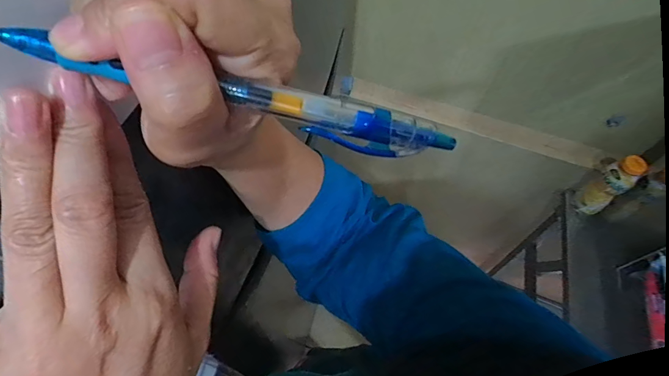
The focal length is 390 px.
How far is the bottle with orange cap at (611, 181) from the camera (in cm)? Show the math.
Edge pixels: (576, 209), (643, 158)
Actual size ≈ 17.8 cm
Size in the image = √((643 − 576)² + (209 − 158)²) = 84 px
Depth = focal length × actual size / size in the image = 390 × 17.8 / 84 = 82.6 cm
